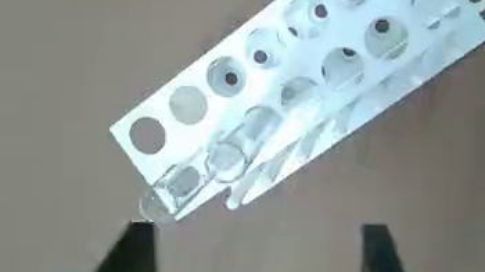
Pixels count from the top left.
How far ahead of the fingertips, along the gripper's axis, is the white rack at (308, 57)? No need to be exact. 145 millimetres
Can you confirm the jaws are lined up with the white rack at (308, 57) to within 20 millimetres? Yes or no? no
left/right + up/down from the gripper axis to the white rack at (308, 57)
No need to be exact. right by 16 millimetres / up by 40 millimetres
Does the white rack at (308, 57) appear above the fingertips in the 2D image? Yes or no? yes
